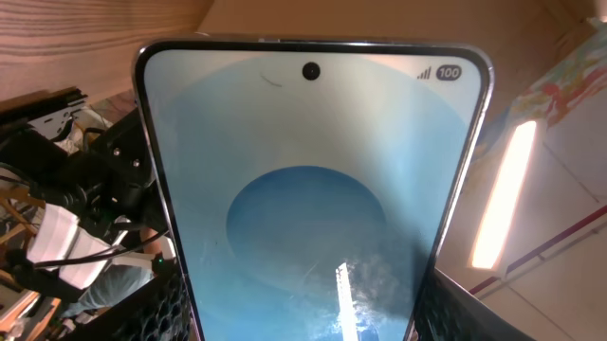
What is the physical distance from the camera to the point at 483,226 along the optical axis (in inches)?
96.32

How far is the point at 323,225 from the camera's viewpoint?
78 millimetres

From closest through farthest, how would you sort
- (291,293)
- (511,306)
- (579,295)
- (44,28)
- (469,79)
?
(469,79)
(291,293)
(44,28)
(579,295)
(511,306)

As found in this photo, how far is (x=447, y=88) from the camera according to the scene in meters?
0.06

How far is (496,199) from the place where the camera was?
2.35 m

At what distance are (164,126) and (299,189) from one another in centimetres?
3.3

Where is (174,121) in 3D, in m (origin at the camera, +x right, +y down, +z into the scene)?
(-0.028, -0.011, 0.066)

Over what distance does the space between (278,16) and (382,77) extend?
2.698 feet

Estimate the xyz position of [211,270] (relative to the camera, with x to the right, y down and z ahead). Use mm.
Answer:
(-26, 28, 86)

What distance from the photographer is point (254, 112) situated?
0.211 feet

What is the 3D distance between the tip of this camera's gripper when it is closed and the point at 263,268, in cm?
1.6

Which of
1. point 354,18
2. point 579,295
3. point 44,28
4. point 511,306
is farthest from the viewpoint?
point 511,306

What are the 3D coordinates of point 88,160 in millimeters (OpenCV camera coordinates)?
(-292, -15, 413)

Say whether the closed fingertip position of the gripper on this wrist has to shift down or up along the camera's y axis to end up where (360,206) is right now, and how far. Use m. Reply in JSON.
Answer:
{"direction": "up", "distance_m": 0.025}

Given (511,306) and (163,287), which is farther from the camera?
(511,306)

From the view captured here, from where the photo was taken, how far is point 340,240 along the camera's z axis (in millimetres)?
80

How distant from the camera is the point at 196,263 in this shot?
84 millimetres

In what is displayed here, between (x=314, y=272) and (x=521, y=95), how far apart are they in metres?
0.98

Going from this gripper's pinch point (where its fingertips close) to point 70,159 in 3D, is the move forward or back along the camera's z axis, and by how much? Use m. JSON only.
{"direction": "forward", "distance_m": 0.330}

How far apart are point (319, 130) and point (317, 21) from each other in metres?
0.81

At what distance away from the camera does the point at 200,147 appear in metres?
0.07

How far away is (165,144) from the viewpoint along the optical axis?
0.223ft

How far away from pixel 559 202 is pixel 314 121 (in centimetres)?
299.7

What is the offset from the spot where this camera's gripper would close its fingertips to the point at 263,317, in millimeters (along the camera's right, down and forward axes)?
(-12, 12, 0)

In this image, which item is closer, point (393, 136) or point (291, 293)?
point (393, 136)

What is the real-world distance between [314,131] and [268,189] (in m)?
0.02

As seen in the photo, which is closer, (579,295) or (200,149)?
(200,149)
